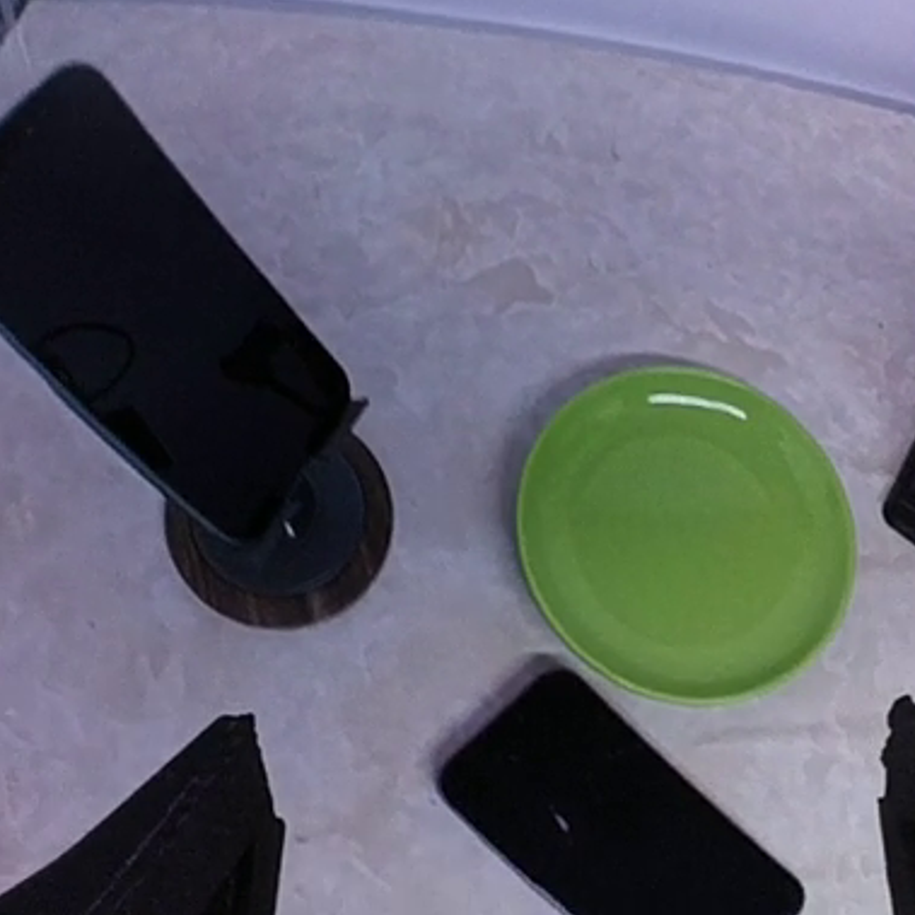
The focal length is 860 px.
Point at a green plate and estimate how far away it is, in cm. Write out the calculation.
Pixel: (686, 529)
Edge pixels: (561, 411), (807, 657)
Apparent size = √((807 - 561)² + (657 - 411)²) = 348 px
Actual size ≈ 14.8 cm
Distance = focal length × actual size / apparent size = 860 × 14.8 / 348 = 36.6 cm
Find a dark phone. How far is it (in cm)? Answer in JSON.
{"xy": [63, 223], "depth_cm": 18.8}
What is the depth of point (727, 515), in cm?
36.2
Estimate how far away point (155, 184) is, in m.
0.21
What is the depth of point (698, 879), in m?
0.28
